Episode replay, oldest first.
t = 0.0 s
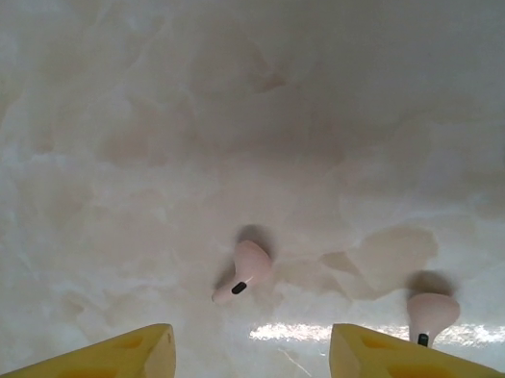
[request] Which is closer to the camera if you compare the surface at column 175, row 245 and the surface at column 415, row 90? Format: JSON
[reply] {"result": "surface at column 415, row 90"}
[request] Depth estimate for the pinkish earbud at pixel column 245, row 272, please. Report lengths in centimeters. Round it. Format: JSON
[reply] {"result_cm": 14}
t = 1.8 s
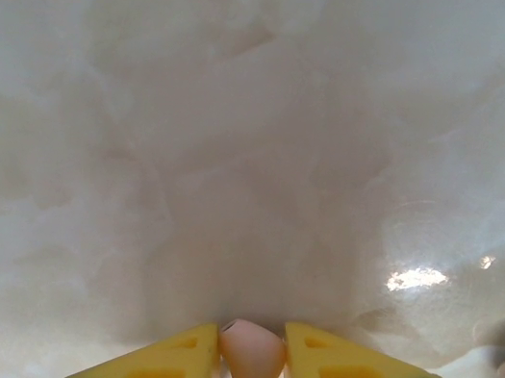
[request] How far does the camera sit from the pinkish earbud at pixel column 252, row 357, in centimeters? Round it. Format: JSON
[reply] {"result_cm": 8}
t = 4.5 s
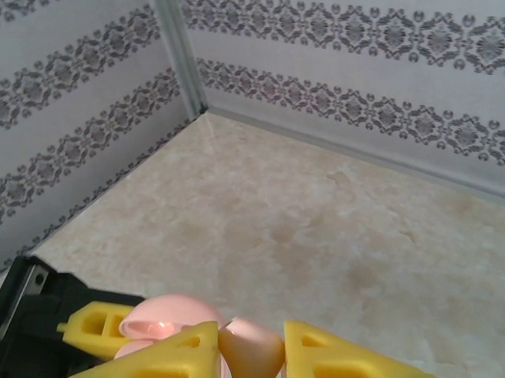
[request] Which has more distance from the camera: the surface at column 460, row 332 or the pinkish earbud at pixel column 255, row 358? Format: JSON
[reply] {"result": "surface at column 460, row 332"}
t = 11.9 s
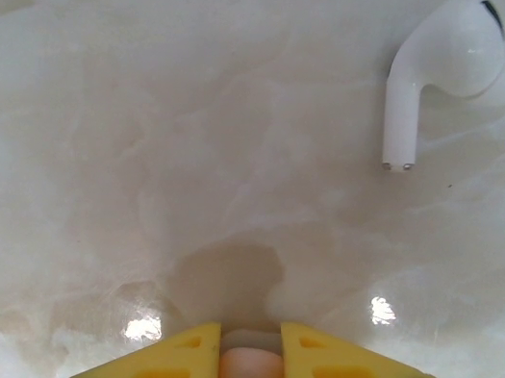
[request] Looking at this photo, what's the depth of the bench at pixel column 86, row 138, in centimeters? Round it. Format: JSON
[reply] {"result_cm": 8}
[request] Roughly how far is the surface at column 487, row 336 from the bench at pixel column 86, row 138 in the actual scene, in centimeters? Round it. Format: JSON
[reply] {"result_cm": 10}
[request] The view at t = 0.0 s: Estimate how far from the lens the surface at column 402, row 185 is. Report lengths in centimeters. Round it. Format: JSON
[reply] {"result_cm": 13}
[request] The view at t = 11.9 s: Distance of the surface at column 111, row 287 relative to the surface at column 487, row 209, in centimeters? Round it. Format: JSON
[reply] {"result_cm": 9}
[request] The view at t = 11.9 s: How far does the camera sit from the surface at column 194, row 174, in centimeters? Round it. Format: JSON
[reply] {"result_cm": 8}
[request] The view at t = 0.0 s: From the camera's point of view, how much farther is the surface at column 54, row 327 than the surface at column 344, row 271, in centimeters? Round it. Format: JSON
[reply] {"result_cm": 5}
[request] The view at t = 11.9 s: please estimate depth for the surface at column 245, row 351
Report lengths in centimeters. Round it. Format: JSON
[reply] {"result_cm": 9}
